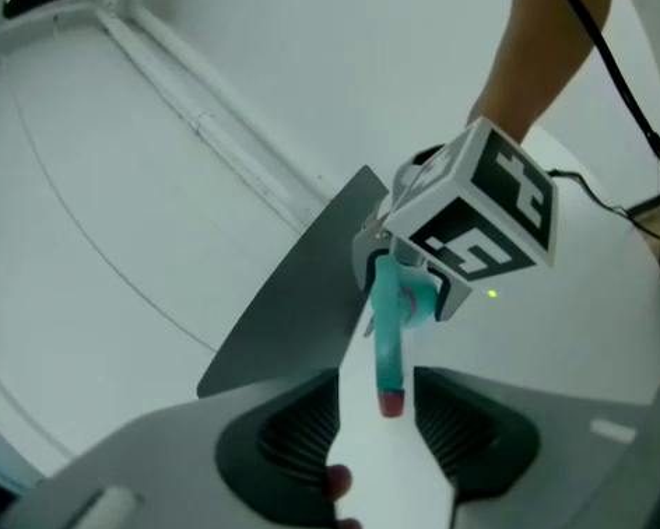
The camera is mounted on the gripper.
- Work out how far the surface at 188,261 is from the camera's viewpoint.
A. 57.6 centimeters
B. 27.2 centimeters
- A
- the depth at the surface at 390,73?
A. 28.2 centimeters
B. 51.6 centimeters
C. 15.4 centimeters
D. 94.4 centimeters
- B
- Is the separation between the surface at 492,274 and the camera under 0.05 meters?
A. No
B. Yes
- A
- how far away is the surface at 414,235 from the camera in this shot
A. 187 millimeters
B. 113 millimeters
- B
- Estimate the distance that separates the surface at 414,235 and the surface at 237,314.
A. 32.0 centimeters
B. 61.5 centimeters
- B
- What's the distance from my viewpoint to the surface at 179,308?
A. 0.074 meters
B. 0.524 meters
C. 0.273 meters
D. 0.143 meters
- B
